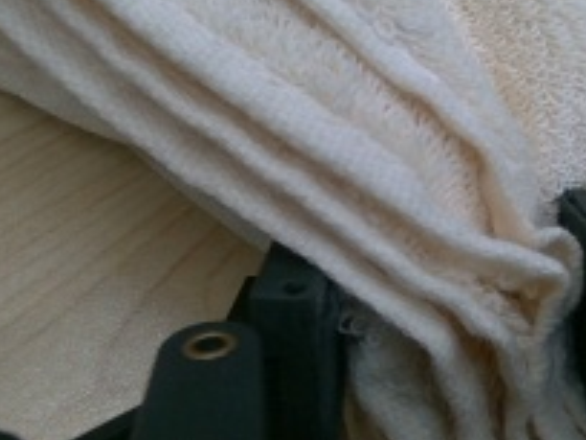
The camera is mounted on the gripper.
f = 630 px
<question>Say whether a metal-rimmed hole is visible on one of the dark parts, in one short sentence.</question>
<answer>Yes, there is a brass-coloured ring around a hole on a dark part.</answer>
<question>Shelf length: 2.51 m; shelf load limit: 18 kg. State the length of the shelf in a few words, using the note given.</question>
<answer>2.51 m</answer>
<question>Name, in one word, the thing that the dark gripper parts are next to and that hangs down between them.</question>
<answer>Towel</answer>
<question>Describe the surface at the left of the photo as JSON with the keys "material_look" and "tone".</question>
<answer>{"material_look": "wood grain", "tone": "light"}</answer>
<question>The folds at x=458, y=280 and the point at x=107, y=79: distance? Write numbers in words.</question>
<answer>five centimetres</answer>
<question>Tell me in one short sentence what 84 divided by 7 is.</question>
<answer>84 divided by 7 is 12.</answer>
